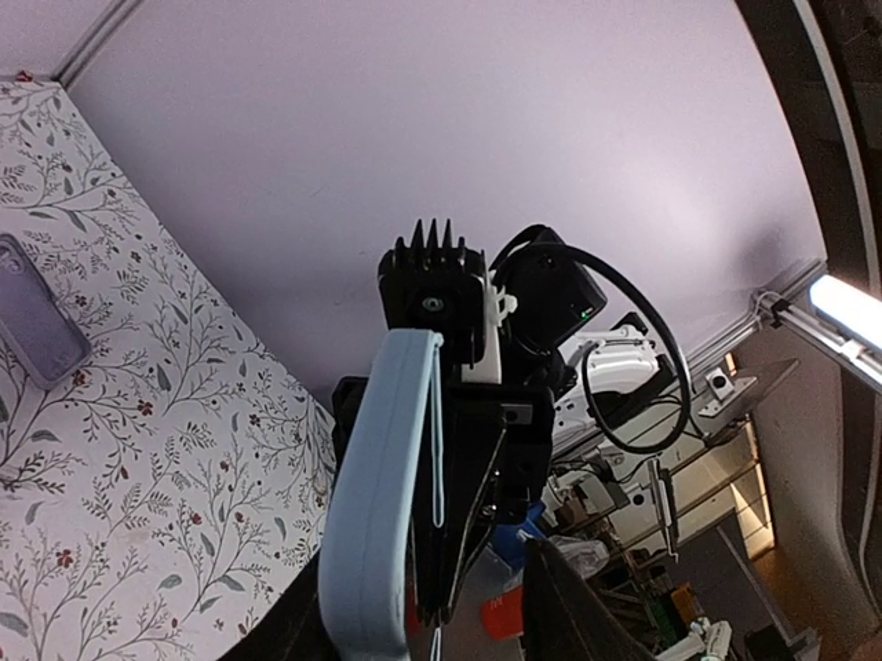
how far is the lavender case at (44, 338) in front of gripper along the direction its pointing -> Roughly 20.7cm
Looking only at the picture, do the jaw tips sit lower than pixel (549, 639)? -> No
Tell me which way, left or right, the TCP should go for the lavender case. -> Left
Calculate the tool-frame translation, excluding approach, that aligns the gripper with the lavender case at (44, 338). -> 33.7cm left / 5.5cm down
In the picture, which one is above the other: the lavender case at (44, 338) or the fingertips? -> The lavender case at (44, 338)
